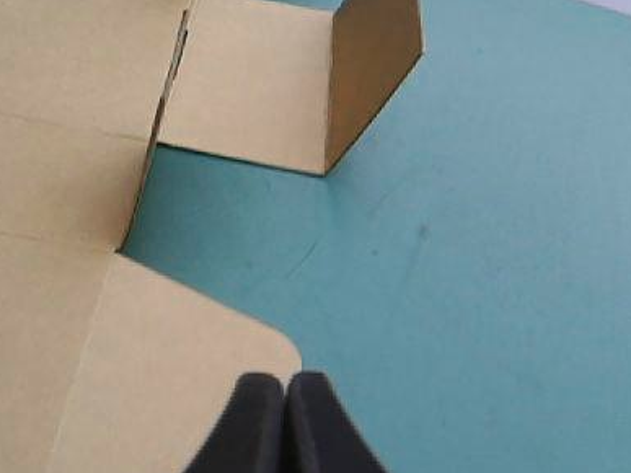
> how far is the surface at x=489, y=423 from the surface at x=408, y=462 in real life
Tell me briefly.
Roughly 4.9 centimeters.
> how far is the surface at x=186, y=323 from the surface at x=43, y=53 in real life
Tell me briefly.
Roughly 22.3 centimeters.
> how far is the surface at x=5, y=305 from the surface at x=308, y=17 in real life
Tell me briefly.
Roughly 32.6 centimeters.
